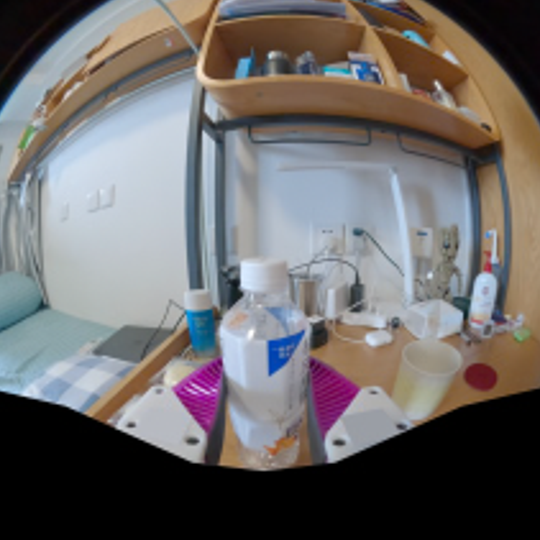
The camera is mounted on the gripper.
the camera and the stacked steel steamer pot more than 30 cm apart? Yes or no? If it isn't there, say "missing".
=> missing
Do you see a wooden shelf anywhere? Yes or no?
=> Yes
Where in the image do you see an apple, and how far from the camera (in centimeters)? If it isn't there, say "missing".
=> missing
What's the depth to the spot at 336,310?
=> 49.4 cm
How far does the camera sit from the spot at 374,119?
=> 41.5 cm
